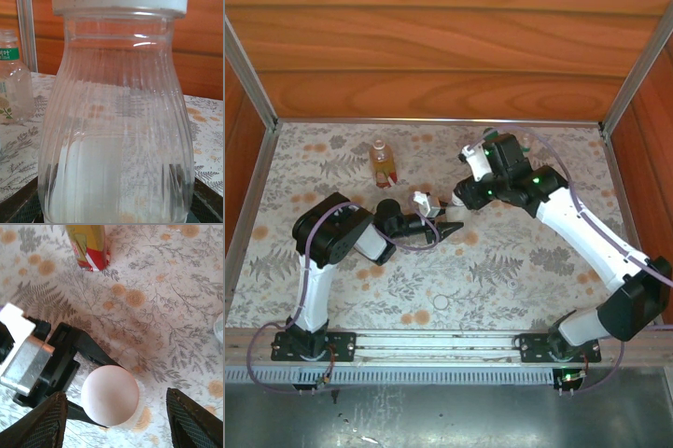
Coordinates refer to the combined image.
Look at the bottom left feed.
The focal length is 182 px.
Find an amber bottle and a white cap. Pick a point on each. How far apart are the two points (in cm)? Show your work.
Amber bottle: pixel (89, 246), depth ≈ 31.6 cm
White cap: pixel (110, 394), depth ≈ 12.1 cm
Offset across the image ≈ 20.3 cm
Depth offset = 31.6 - 12.1 = 19.5 cm
Straight-line distance = √(offset across the image² + depth offset²) = √(20.3² + 19.5²) = 28.1 cm
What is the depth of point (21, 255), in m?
0.425
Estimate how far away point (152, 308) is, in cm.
35.4
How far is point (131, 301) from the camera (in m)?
0.362
